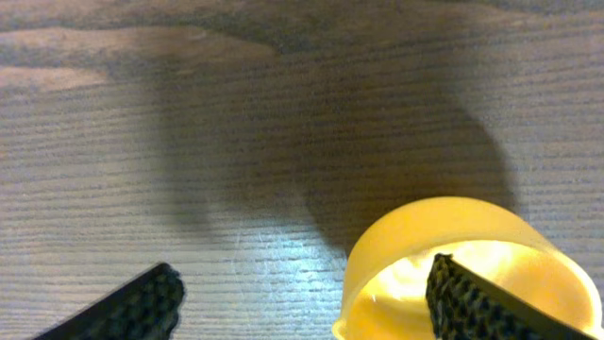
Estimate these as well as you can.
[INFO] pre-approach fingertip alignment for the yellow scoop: Right by 3.7 cm / up by 3.0 cm
